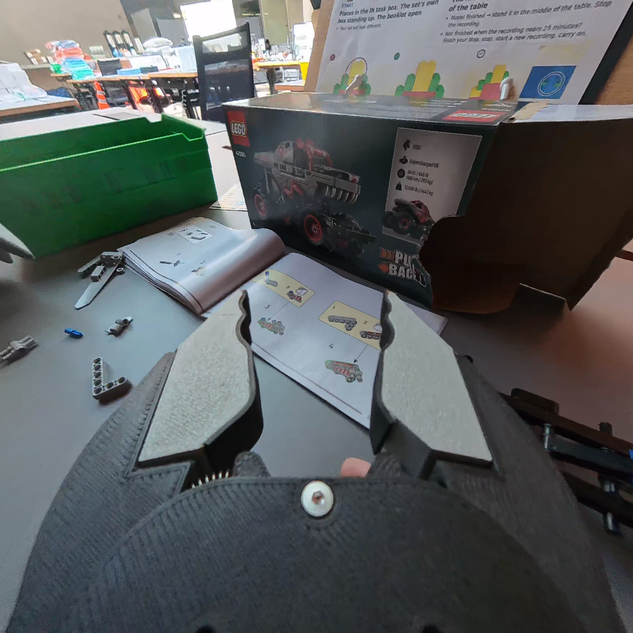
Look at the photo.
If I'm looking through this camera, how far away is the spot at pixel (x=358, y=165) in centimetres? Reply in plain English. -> The spot at pixel (x=358, y=165) sits about 21.3 centimetres away.
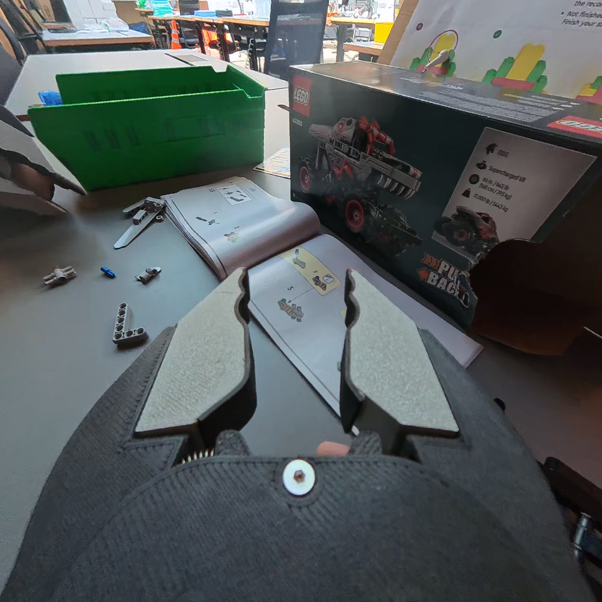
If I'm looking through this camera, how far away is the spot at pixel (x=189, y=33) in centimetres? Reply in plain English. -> The spot at pixel (x=189, y=33) sits about 445.4 centimetres away.
